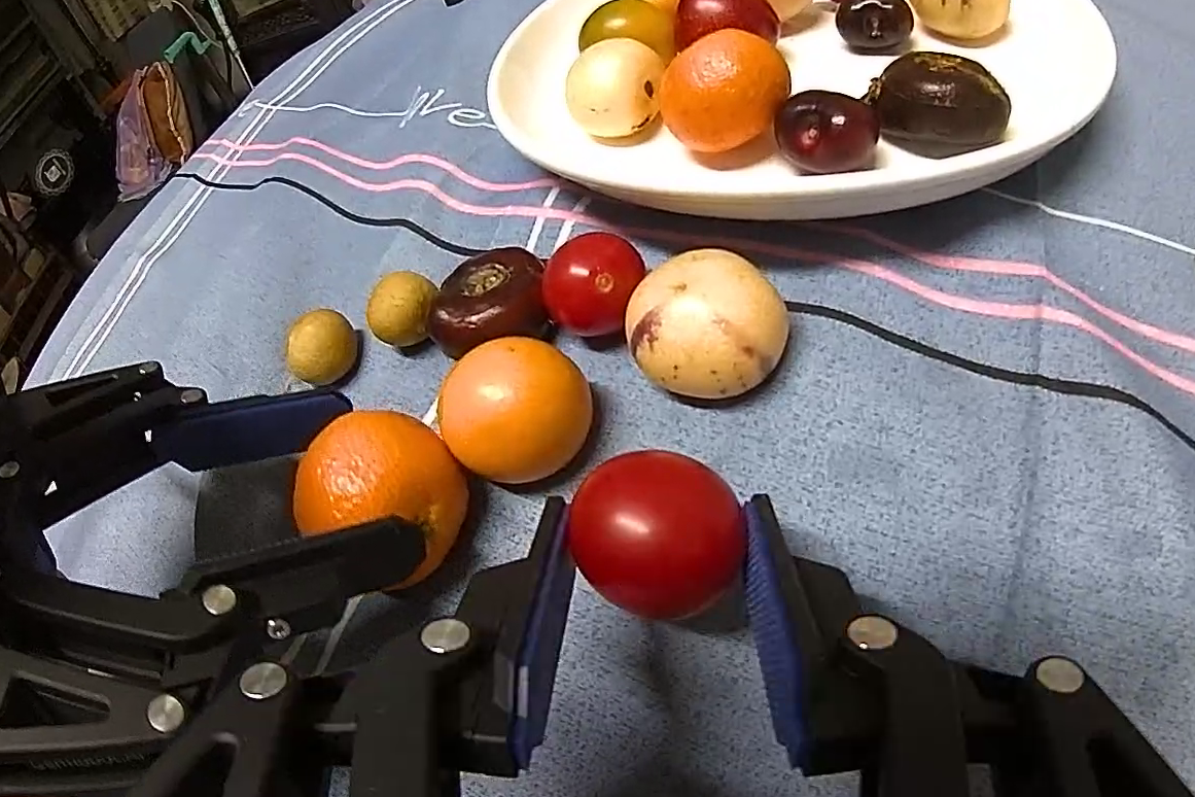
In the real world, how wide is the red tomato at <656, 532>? Close to 3.2 cm.
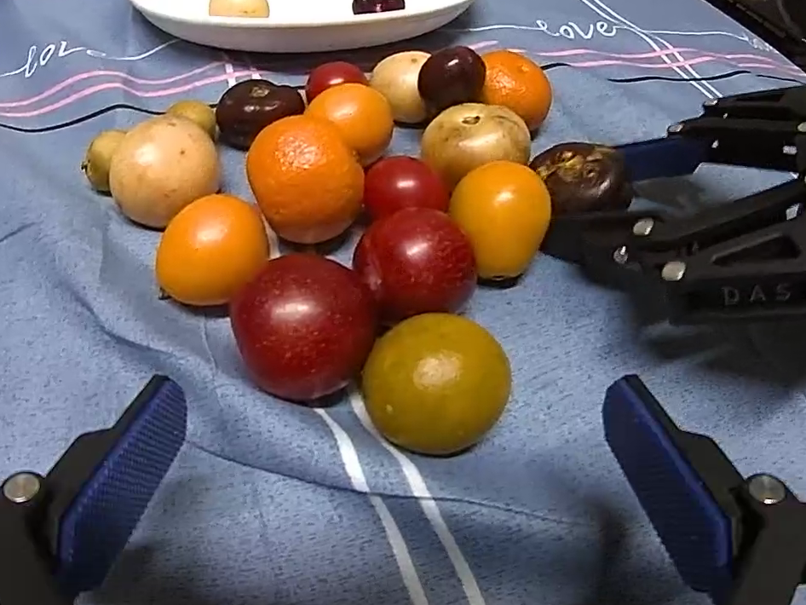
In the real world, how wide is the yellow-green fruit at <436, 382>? Close to 3.8 cm.
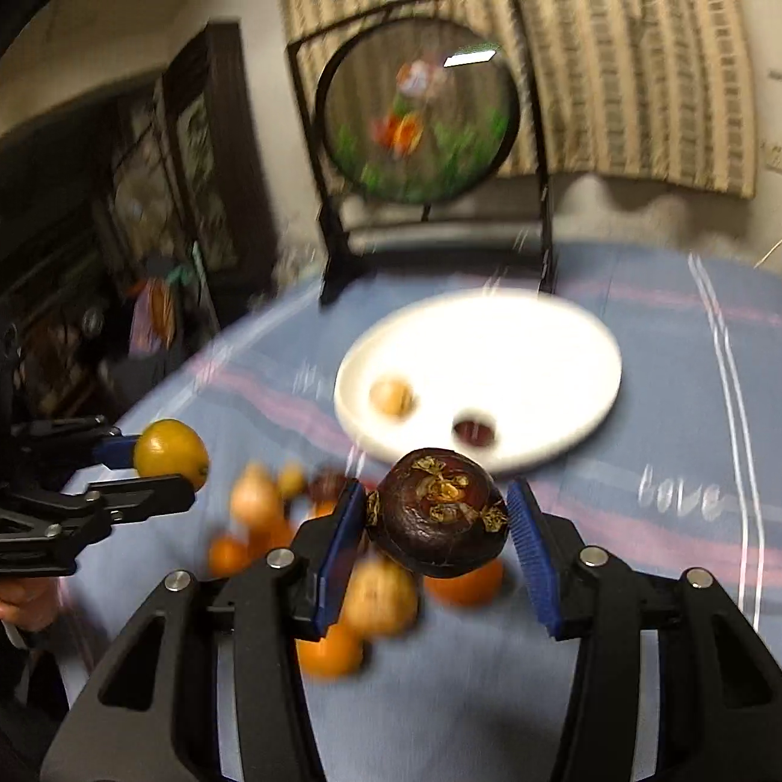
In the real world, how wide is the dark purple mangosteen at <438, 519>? Close to 4.5 cm.
